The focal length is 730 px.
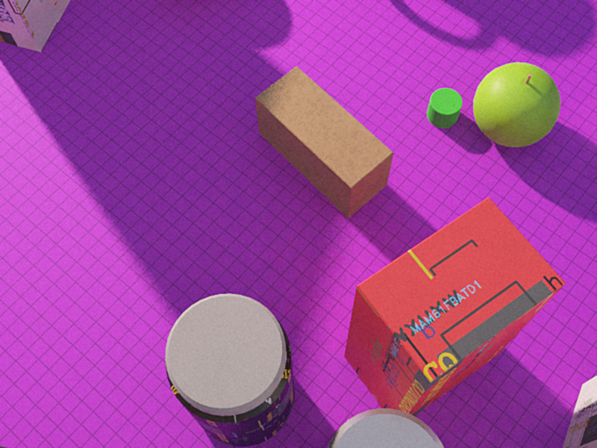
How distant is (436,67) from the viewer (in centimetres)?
66.9

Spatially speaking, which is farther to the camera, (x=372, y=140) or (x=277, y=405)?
(x=372, y=140)

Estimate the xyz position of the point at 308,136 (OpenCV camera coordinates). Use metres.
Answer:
(0.008, -0.069, 0.576)

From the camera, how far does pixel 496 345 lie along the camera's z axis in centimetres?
46.9

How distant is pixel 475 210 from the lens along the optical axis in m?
0.429

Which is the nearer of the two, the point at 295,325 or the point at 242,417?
the point at 242,417

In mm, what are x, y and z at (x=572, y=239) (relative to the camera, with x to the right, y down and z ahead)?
(224, 12, 598)

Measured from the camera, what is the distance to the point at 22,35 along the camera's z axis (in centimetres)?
66.4

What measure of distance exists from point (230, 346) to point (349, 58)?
342 millimetres

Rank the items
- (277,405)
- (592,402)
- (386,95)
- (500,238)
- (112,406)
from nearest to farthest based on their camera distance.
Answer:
1. (500,238)
2. (277,405)
3. (592,402)
4. (112,406)
5. (386,95)

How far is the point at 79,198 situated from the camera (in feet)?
2.032

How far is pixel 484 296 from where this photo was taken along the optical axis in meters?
0.408

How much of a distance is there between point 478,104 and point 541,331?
0.190 metres

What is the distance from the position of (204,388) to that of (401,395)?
5.04 inches

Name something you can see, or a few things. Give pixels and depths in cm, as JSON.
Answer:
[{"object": "cylinder", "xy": [444, 107], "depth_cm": 62.5}, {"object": "jar", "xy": [232, 369], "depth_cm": 42.5}, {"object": "box", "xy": [446, 308], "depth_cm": 40.5}]

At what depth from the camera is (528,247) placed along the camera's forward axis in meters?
0.419

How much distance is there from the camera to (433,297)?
16.06 inches

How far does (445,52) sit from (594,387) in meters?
0.324
